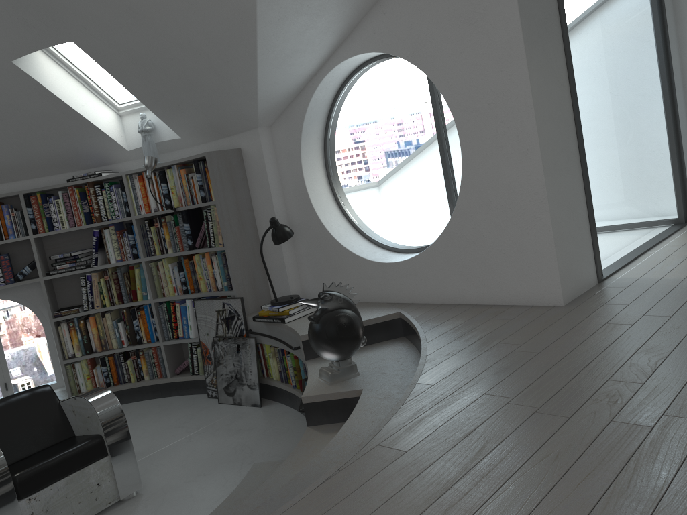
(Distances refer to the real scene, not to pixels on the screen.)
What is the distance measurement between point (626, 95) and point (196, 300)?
2457cm

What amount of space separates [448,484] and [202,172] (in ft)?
11.9

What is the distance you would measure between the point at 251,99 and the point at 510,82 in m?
1.90

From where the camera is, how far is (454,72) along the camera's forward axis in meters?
3.60

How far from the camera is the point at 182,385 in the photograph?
210 inches

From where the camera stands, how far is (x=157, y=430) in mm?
4604

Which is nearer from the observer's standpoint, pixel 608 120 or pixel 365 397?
pixel 365 397

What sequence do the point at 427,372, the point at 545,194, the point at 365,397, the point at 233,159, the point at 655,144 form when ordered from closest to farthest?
the point at 427,372 < the point at 365,397 < the point at 545,194 < the point at 233,159 < the point at 655,144

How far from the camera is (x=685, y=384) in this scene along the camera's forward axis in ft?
7.04

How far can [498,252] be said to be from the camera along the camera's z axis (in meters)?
3.65

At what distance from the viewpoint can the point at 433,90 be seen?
2078 centimetres

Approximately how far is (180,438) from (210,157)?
2.16m

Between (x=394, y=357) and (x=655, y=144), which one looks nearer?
(x=394, y=357)

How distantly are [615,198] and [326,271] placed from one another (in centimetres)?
2384

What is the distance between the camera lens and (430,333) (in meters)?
3.38

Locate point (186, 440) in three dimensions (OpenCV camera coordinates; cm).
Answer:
(-114, 145, 431)

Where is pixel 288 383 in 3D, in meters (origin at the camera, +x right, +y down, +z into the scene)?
(-0.42, 1.11, 4.60)

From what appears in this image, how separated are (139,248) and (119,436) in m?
2.08

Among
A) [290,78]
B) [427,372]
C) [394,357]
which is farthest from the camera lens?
[290,78]

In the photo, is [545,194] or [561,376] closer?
[561,376]

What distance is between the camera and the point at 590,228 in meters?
3.76

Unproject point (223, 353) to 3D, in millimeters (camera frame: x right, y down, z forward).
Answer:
(-995, 938, 4915)

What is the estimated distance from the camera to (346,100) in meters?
33.8
